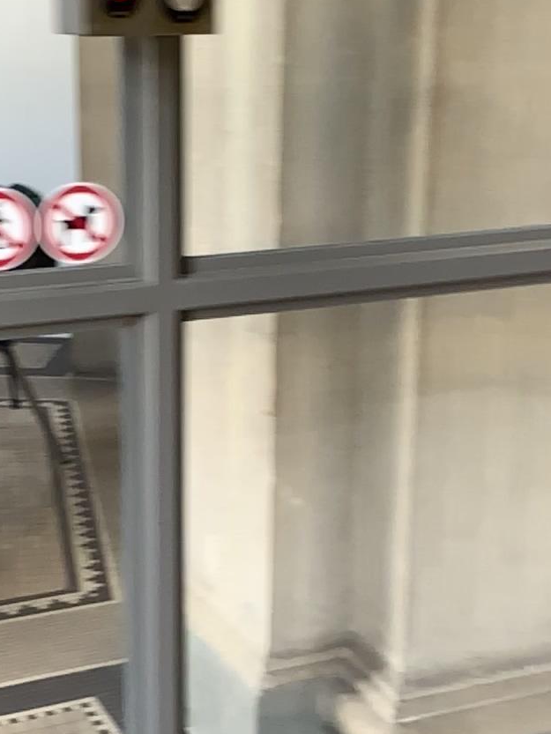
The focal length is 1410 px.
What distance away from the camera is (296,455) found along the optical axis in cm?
261

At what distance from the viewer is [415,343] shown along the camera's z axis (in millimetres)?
2480

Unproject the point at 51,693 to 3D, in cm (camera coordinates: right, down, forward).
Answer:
(-49, 72, 308)

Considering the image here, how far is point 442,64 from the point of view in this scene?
92.8 inches

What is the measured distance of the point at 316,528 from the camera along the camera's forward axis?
8.69 feet

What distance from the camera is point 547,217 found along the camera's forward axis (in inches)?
98.3

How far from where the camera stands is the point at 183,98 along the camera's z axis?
2499 mm

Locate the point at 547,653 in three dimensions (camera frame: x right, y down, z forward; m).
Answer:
(0.52, 0.55, 2.76)

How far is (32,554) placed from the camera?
380cm

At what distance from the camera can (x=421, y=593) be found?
2.60 metres

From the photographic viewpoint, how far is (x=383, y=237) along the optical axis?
96.1 inches

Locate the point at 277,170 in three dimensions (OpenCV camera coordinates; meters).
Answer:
(0.00, -0.34, 2.47)

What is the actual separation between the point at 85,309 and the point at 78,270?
0.05 m
